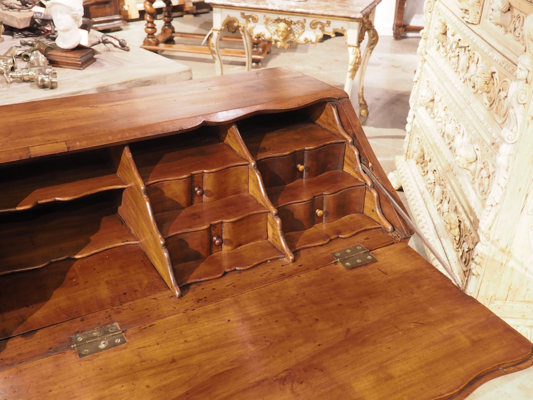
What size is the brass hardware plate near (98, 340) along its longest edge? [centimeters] 8
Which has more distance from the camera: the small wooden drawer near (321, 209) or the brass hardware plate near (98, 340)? small wooden drawer
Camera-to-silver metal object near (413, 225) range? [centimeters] 132
